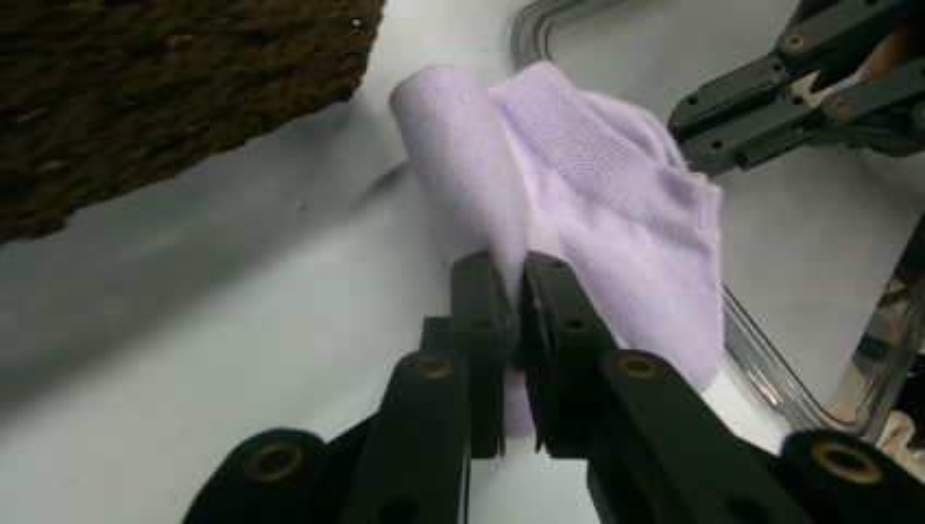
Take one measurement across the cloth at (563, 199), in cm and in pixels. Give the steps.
Actual size: about 7.9 cm
Endpoints: (396, 117), (717, 274)
Apparent size = sqrt((717 - 396)^2 + (274 - 117)^2) = 357 px
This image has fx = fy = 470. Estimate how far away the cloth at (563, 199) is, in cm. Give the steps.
Depth = focal length * actual size / apparent size = 470 * 7.9 / 357 = 10.4 cm
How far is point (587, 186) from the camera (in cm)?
11.0
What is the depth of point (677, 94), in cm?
19.9
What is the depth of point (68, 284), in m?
0.100
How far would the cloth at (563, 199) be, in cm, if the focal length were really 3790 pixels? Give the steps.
Depth = focal length * actual size / apparent size = 3790 * 7.9 / 357 = 83.9 cm
